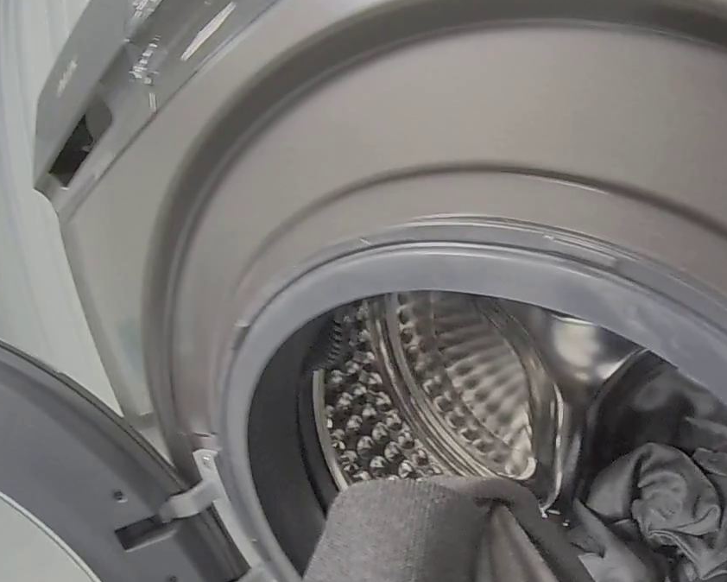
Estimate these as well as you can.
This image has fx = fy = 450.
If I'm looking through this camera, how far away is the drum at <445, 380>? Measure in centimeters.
The depth is 50.1 centimeters.

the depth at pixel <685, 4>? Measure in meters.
It's 0.076 meters away.

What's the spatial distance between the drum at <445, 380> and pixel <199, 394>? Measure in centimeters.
It's about 30.2 centimeters.

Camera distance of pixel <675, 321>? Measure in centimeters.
Approximately 10.2 centimeters.

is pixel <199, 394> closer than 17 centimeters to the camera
No.

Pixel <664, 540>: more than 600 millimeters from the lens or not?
No.

